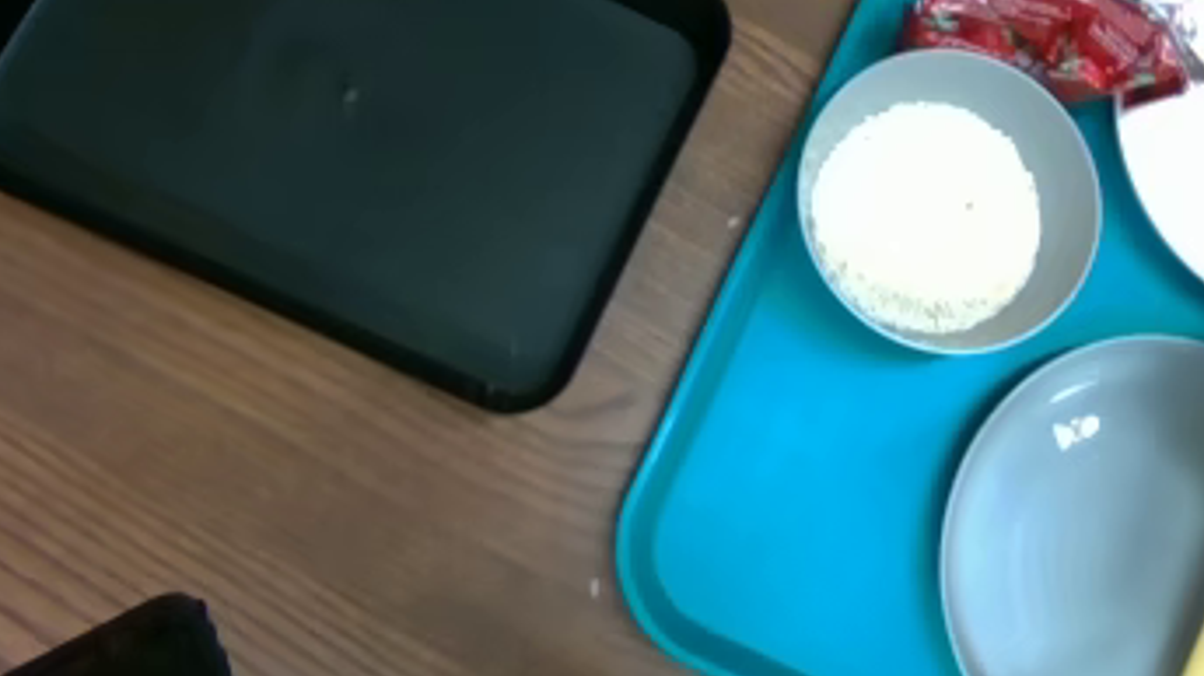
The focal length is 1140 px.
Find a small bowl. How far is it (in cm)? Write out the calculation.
Pixel: (953, 78)
Edges: (950, 50), (950, 352)
Apparent size = 352 − 50 = 302 px
Physical size ≈ 12.0 cm
Depth = focal length × physical size / apparent size = 1140 × 12.0 / 302 = 45.3 cm
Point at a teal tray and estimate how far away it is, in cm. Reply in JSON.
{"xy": [789, 488], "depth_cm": 45.5}
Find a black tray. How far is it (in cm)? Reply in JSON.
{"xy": [267, 43], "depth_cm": 45.7}
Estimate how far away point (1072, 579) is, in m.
0.462
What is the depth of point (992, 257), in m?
0.469
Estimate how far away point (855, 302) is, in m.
0.456
